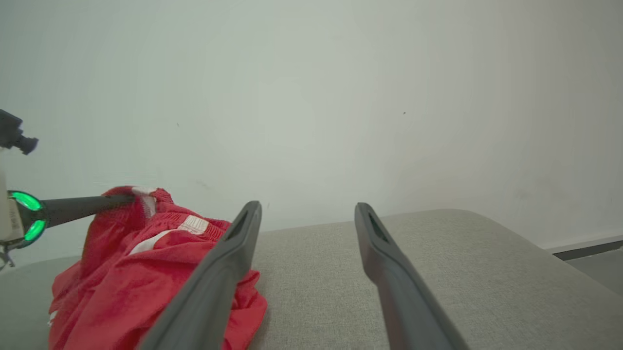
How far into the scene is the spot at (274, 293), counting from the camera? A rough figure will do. 12 inches
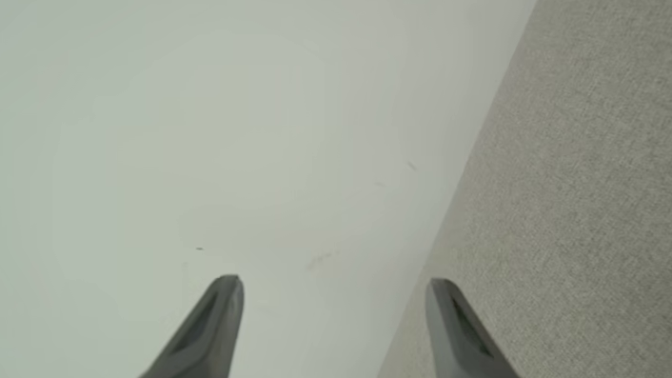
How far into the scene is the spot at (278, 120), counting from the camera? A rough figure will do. 21 inches
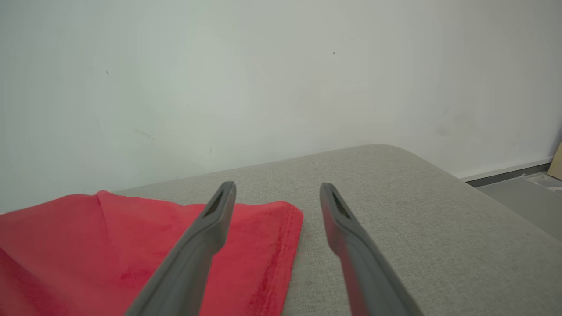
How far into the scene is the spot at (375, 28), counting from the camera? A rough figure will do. 20 inches
